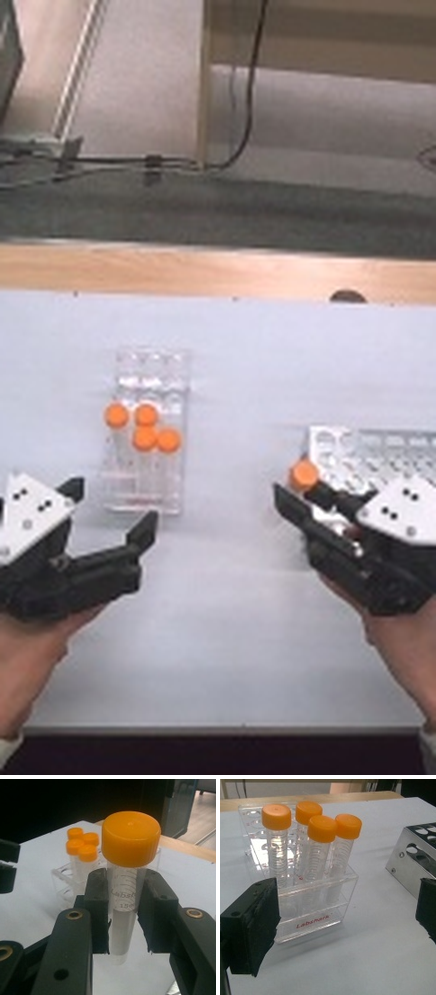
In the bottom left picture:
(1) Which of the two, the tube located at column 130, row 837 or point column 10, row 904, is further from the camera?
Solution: Point column 10, row 904.
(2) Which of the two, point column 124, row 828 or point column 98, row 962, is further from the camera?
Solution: Point column 98, row 962.
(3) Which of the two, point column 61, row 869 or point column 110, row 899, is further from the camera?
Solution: Point column 61, row 869.
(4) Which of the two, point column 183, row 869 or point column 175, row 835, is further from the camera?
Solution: Point column 175, row 835.
